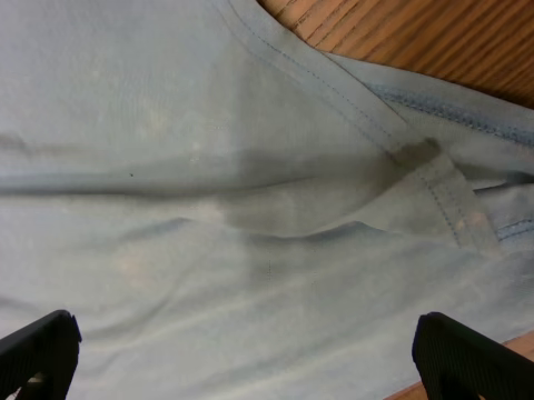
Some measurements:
Measured at the fingertips, my distance to the cloth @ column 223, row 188 is 11 cm.
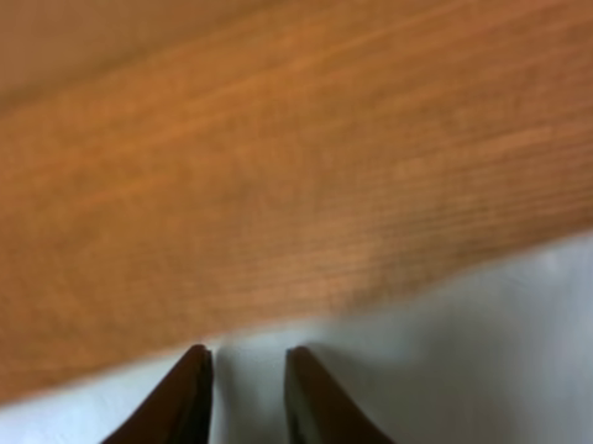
Measured at the fingertips, my distance to the cloth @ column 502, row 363 is 6 cm.
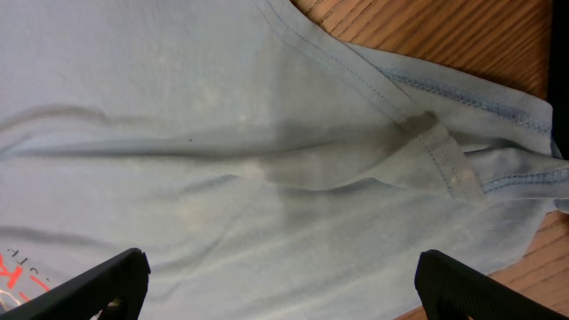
Measured at the fingertips, my distance to the cloth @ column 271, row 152 is 11 cm.
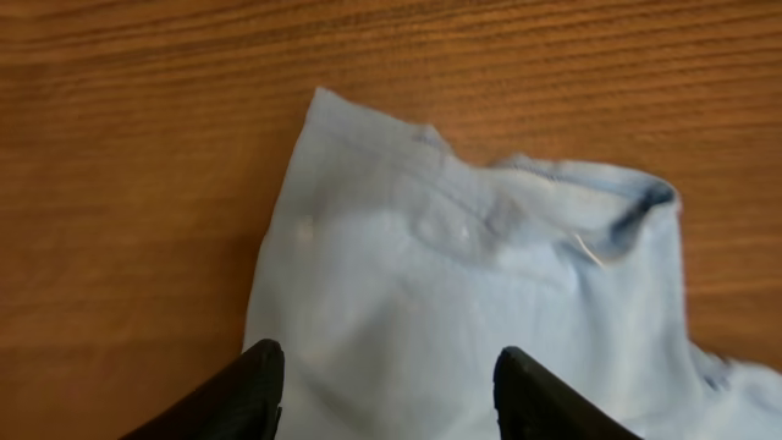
Measured at the fingertips, my distance to the cloth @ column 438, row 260 is 9 cm.
